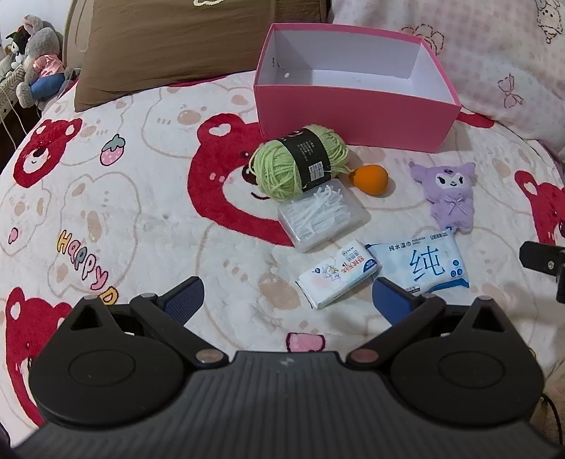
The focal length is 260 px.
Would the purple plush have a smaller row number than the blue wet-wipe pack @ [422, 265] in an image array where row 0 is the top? yes
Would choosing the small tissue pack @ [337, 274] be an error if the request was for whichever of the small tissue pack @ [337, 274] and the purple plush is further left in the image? no
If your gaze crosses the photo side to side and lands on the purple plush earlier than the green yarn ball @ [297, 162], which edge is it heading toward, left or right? left
